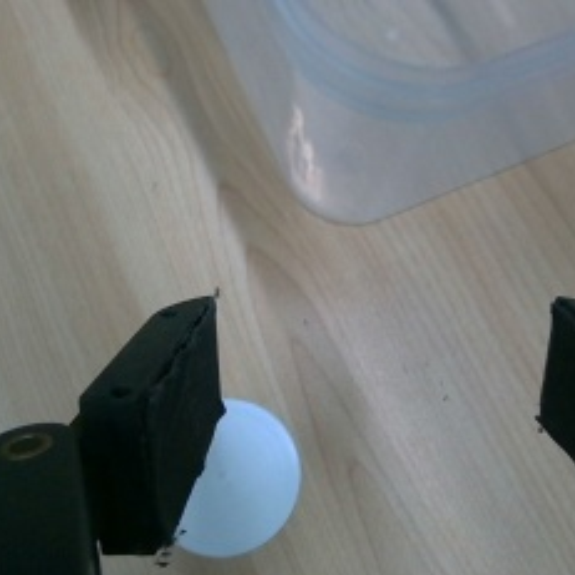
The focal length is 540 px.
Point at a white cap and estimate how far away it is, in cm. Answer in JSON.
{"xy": [245, 479], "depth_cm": 14.0}
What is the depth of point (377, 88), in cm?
12.1
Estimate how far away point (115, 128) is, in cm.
21.5
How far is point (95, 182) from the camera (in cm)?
21.0
